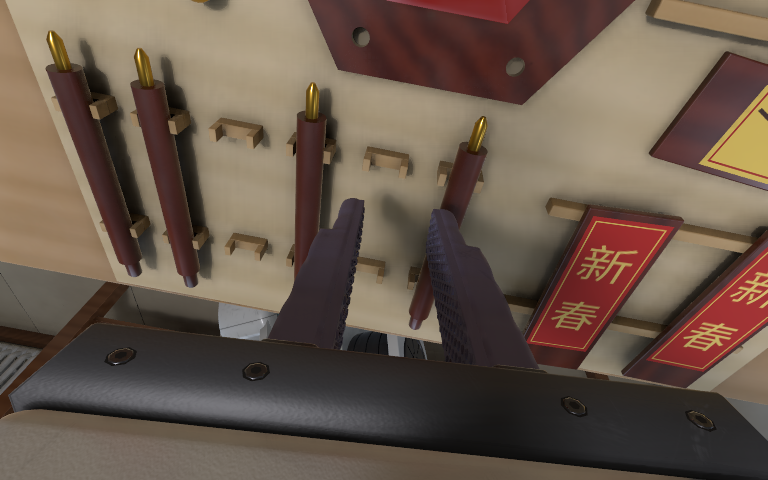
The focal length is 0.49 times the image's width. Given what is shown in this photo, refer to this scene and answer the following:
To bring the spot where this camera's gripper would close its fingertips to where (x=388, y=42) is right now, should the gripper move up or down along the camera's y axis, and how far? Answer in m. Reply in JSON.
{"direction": "up", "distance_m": 0.089}

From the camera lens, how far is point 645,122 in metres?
0.211

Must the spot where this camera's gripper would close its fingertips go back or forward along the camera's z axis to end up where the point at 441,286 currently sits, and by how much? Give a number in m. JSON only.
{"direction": "back", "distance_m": 0.058}

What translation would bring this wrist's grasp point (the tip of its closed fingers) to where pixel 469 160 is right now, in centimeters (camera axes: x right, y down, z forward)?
(4.0, -3.5, 0.2)

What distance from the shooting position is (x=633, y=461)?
0.205 feet

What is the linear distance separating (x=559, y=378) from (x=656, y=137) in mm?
198

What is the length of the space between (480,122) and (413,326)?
6.60 inches

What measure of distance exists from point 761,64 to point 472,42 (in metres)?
0.136

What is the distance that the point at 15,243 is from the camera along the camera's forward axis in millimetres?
340

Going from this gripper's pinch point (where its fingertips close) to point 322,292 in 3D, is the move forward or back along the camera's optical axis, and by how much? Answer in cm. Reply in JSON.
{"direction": "back", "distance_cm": 9.2}

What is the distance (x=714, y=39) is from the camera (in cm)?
18.4

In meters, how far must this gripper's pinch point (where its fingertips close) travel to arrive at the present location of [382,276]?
0.081

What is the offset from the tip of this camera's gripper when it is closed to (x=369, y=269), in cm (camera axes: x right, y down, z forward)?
(-1.7, 3.0, 8.2)

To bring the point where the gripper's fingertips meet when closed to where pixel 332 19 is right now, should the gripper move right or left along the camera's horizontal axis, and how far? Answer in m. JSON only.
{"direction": "left", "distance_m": 0.031}

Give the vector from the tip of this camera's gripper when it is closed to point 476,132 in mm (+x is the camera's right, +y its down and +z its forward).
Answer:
(42, -49, -3)

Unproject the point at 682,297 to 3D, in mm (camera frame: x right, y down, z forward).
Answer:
(219, 42, 286)

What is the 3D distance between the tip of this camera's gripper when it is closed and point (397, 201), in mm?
54

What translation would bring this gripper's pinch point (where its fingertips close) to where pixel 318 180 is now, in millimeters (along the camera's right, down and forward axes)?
(-45, -27, 24)

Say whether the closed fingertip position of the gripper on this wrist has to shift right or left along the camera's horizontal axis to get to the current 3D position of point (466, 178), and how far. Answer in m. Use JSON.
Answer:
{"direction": "right", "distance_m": 0.040}

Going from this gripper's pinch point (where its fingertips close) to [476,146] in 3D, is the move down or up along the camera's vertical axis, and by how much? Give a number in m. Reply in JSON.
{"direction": "up", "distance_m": 0.042}
